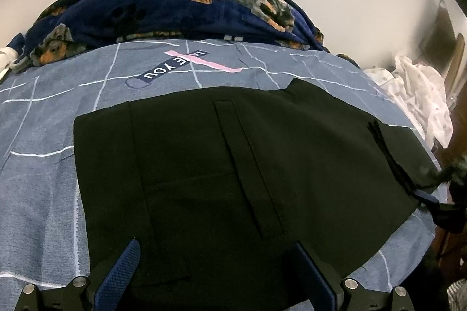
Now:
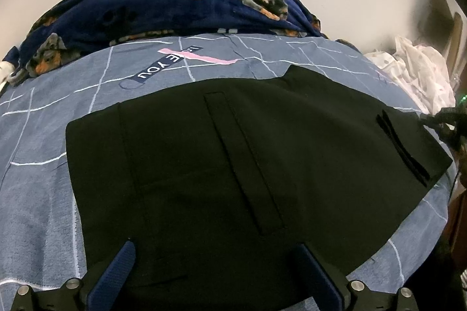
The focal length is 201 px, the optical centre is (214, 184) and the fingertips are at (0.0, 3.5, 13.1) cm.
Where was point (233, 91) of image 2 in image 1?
[241, 100]
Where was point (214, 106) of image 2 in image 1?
[222, 113]
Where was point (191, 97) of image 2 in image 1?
[200, 103]
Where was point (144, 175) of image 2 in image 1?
[150, 175]
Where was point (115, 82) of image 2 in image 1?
[121, 79]
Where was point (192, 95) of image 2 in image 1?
[202, 101]
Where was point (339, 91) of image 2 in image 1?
[338, 105]
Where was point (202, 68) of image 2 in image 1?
[208, 73]
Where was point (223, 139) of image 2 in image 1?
[229, 145]
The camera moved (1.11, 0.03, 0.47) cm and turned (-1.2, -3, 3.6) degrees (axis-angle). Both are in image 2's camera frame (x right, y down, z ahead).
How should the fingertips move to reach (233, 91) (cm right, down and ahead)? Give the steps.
Same point in image 1: (241, 100)
Lens distortion: small
Without the rotation = (241, 100) rotated by (1.2, 3, -3.6) degrees = (247, 92)
Shift in x = 247 - 233 = 14 px
Pixels from centre = 247 - 214 = 33 px
Depth = (focal length × move right - pixels from centre × move ahead) / shift = (201 × 1.11 - 33 × 0.47) / 14 = (223.11 - 15.51) / 14 = 207.6 / 14 = 14.8 cm
Right of the camera ≈ 1.5 cm
Down from the camera ≈ -7.4 cm
From the fingertips = (right, down, depth) - fingertips = (1.5, -7.4, 14.8) - (0.0, 3.5, 13.1) = (1.5, -10.9, 1.7) cm
Between the fingers? no
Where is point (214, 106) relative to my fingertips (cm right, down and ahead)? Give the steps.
Same point in image 1: (222, 113)
Lens distortion: small
Without the rotation = (222, 113) rotated by (1.2, 3, -3.6) degrees = (228, 107)
Shift in x = 228 - 214 = 14 px
Pixels from centre = 228 - 214 = 14 px
Depth = (focal length × move right - pixels from centre × move ahead) / shift = (201 × 1.11 - 14 × 0.47) / 14 = (223.11 - 6.58) / 14 = 216.53 / 14 = 15.5 cm
Right of the camera ≈ 0.0 cm
Down from the camera ≈ -6.3 cm
From the fingertips = (right, down, depth) - fingertips = (0.0, -6.3, 15.5) - (0.0, 3.5, 13.1) = (0.0, -9.8, 2.4) cm
Between the fingers? no
